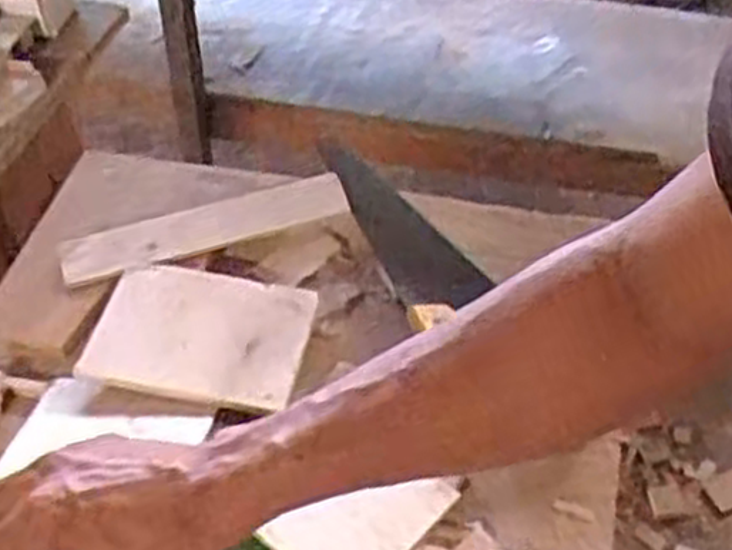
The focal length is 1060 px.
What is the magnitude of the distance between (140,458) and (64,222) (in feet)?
1.433

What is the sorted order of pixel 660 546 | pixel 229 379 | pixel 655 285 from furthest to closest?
1. pixel 660 546
2. pixel 229 379
3. pixel 655 285

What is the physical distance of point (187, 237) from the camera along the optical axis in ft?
2.971

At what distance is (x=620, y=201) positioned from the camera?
1.758 meters

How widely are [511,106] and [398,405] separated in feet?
5.847

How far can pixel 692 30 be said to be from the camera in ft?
7.370

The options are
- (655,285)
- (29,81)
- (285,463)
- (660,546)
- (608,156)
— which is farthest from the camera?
(608,156)

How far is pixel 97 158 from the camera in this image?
0.995m

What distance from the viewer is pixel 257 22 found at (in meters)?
2.416

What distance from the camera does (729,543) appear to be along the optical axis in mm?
1545

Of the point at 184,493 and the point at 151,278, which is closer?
the point at 184,493

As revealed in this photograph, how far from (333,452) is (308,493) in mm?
25

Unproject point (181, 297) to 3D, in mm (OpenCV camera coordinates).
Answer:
(-147, 17, 849)

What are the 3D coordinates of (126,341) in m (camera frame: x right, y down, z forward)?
(-0.183, 0.050, 0.815)

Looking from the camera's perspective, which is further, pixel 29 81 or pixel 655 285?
pixel 29 81

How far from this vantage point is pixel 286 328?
33.00 inches

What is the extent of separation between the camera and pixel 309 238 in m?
0.910

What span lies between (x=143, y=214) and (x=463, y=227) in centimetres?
28.1

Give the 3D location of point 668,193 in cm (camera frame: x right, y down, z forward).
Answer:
(12.8, -3.5, 45.0)

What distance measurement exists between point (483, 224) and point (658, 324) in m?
0.467

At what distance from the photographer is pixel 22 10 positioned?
3.587 ft

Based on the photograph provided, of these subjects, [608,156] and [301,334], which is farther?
[608,156]

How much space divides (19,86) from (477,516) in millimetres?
628
